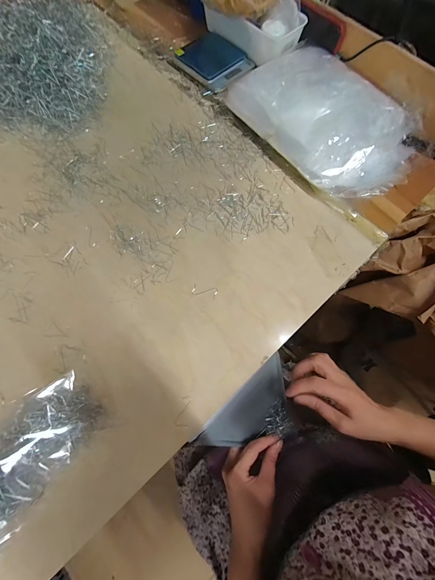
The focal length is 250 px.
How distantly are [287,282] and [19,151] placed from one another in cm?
48.4

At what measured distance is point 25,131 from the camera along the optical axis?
43.2 cm

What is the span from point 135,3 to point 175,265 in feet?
2.020

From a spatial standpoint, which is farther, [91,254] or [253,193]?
[253,193]

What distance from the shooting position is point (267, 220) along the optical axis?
1.275ft

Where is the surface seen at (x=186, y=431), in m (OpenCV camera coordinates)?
(-0.037, 0.166, 0.297)

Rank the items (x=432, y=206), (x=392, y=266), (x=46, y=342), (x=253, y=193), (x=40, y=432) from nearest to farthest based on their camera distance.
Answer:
(x=40, y=432), (x=46, y=342), (x=253, y=193), (x=392, y=266), (x=432, y=206)

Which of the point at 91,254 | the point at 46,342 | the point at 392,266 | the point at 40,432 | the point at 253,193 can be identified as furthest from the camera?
the point at 392,266

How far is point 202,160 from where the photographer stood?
421 mm

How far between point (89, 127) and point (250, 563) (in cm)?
66.1

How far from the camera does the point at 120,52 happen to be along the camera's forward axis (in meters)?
0.494

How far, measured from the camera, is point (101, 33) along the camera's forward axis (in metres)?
0.508

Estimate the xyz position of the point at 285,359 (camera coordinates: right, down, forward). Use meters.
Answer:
(0.261, 0.265, 0.965)

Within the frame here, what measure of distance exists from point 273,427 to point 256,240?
283mm

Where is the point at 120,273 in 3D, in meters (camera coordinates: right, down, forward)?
(-0.137, -0.023, 0.356)

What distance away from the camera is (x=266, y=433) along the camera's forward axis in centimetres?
37.8

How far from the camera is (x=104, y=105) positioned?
45.1 cm

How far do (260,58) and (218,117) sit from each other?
0.143 meters

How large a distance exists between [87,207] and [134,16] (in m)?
0.467

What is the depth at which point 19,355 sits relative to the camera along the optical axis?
319 millimetres

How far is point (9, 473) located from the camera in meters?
0.266

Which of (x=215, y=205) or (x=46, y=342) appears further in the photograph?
(x=215, y=205)

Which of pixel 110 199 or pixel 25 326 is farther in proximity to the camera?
pixel 110 199
